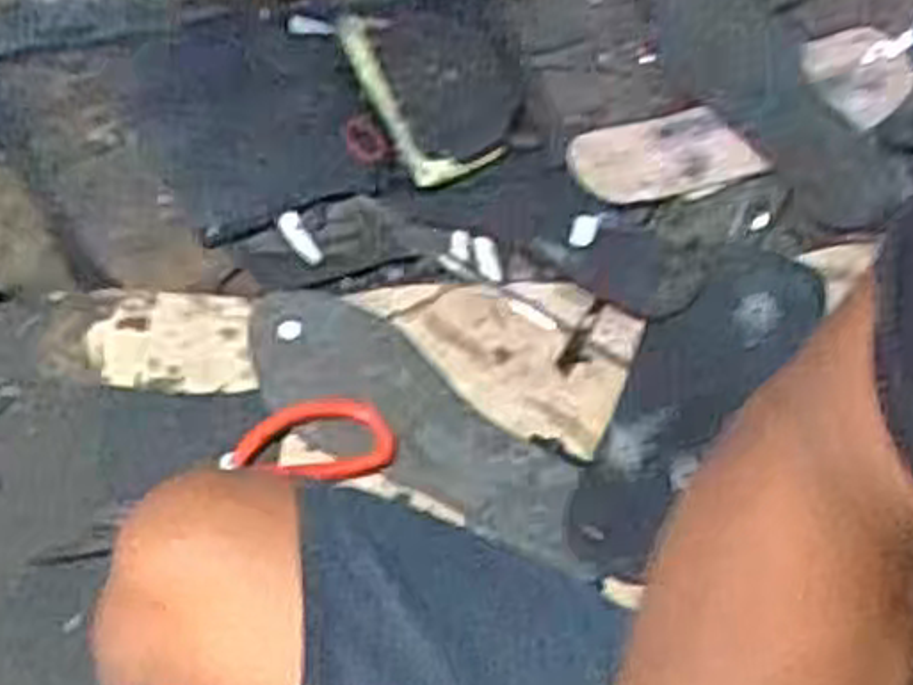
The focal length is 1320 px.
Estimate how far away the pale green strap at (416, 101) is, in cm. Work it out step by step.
Edge pixels: (359, 92), (519, 92)
Real size ≈ 10.7 cm
Size in the image = 519 - 359 = 160 px
Depth = focal length * real size / size in the image = 1320 * 10.7 / 160 = 88.3 cm
